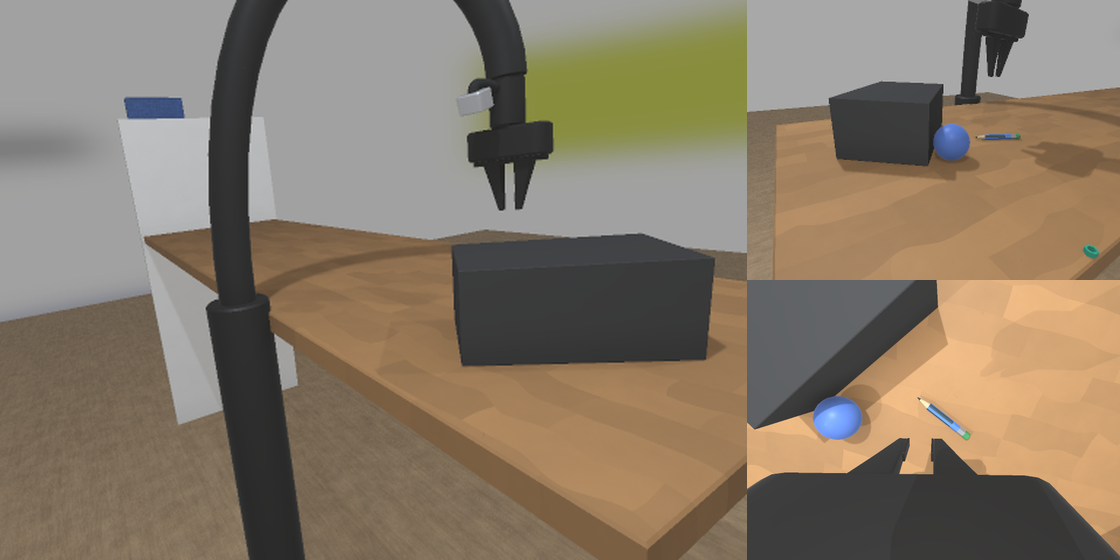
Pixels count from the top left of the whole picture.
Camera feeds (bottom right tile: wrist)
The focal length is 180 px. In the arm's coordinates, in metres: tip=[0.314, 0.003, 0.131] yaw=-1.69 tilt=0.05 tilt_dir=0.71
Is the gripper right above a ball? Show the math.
Ball: pixel (837, 417)
Spot straight below the gripper: (929, 410)
Offset right in the picture: about -0.105 m
Offset up in the picture: about -0.001 m
Picture right, in the arm's axes = (cos(yaw), sin(yaw)) = (cos(-1.69), sin(-1.69)) = (-0.119, -0.993)
Picture up, in the arm's axes = (-sin(yaw), cos(yaw)) = (0.993, -0.119)
Move = offset right * picture right + offset up * picture up = -0.105 * (-0.119, -0.993) + (-0.001) * (0.993, -0.119) = (0.012, 0.104) m
Target = tip + move = (0.314, 0.003) + (0.012, 0.104) = (0.326, 0.107) m
Length of the move = sqrt(0.012^2 + 0.104^2) = 0.105 m
Lined up (within 0.02 m)? 0.105 >= 0.02, so no
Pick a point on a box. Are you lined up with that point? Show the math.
Box: pixel (821, 338)
Spot straight below the gripper: (929, 410)
Offset right in the picture: about -0.084 m
Offset up in the picture: about 0.078 m
Picture right, in the arm's axes = (cos(yaw), sin(yaw)) = (cos(-1.69), sin(-1.69)) = (-0.119, -0.993)
Picture up, in the arm's axes = (-sin(yaw), cos(yaw)) = (0.993, -0.119)
Move = offset right * picture right + offset up * picture up = -0.084 * (-0.119, -0.993) + 0.078 * (0.993, -0.119) = (0.087, 0.074) m
Target = tip + move = (0.314, 0.003) + (0.087, 0.074) = (0.401, 0.077) m
Length of the move = sqrt(0.087^2 + 0.074^2) = 0.114 m
Lined up (within 0.02 m)? 0.114 >= 0.02, so no
